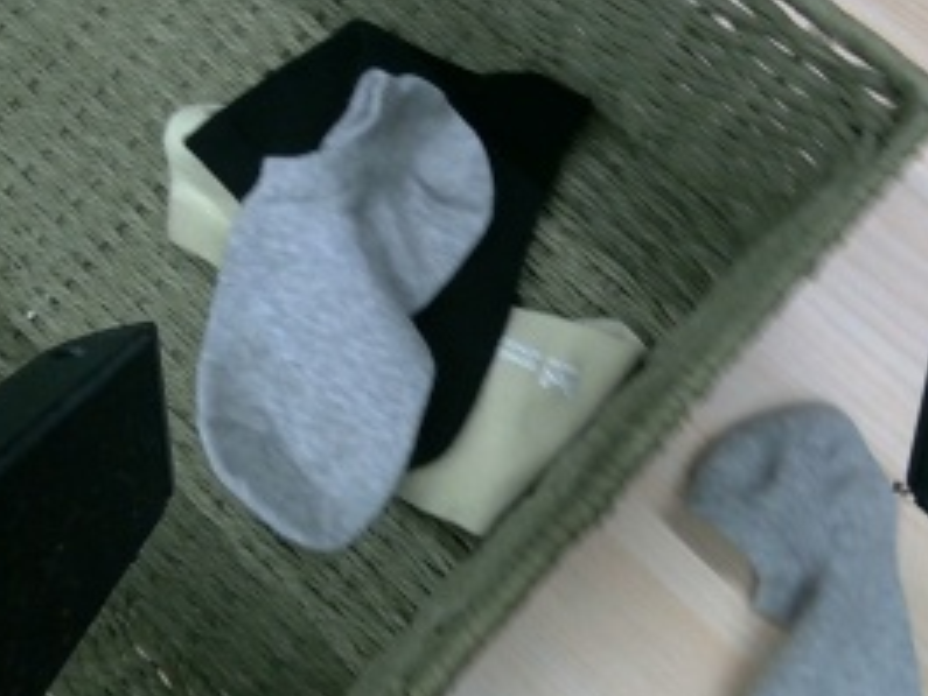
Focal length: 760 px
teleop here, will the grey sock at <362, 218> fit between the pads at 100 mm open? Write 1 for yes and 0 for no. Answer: 1
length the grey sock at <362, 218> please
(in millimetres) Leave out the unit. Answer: 138
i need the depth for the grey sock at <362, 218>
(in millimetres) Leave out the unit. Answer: 242
